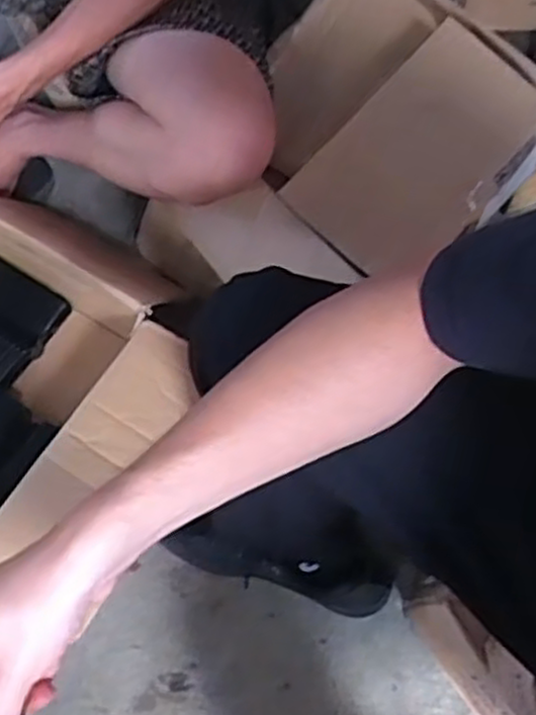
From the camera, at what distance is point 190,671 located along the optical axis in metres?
0.843

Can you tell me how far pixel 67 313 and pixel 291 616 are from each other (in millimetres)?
442

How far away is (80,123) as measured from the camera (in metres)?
0.891

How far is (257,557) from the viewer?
0.778 meters

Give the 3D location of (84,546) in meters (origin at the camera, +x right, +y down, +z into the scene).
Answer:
(-0.089, 0.092, 0.383)

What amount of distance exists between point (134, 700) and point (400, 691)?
0.285m

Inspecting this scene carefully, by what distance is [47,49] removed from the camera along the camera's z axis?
865mm

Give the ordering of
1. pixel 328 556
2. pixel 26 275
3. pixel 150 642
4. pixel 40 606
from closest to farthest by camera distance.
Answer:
pixel 40 606, pixel 328 556, pixel 150 642, pixel 26 275

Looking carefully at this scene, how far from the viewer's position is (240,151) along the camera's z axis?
2.433 feet

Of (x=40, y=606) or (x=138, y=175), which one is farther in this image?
(x=138, y=175)

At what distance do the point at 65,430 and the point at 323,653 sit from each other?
370mm

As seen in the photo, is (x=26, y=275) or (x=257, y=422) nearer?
(x=257, y=422)

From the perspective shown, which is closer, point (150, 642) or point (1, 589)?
point (1, 589)

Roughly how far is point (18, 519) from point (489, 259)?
1.767 feet

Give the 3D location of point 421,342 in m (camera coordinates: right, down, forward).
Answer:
(0.083, -0.008, 0.423)

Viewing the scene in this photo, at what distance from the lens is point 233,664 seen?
33.37 inches

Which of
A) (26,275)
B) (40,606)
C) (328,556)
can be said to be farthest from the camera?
(26,275)

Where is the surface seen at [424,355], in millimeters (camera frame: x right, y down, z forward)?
(86, -1, 429)

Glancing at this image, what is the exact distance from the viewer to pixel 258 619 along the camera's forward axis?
34.11 inches

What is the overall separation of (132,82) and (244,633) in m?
0.611

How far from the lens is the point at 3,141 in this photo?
958mm

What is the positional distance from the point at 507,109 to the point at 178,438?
0.609 metres

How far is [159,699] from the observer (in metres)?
0.829
